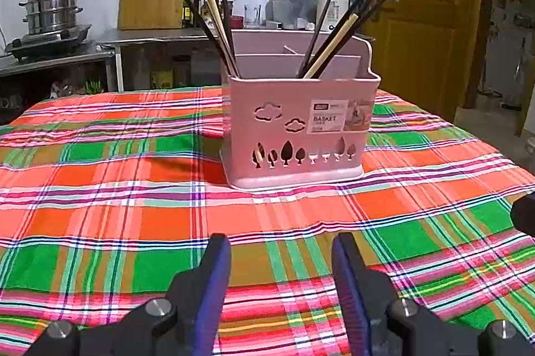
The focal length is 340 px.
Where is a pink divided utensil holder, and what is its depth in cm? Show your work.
Pixel: (291, 130)
Edge pixels: (224, 109), (371, 113)
Size in the image = sqrt((371 - 224)^2 + (113 - 109)^2) = 147 px
Physical size: about 14.3 cm
Depth = focal length * physical size / size in the image = 340 * 14.3 / 147 = 33.1 cm
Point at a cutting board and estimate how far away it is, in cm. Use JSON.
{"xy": [150, 3], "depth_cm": 144.7}
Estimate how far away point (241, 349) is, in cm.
17.4
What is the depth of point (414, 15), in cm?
160.0
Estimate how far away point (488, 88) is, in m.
3.24
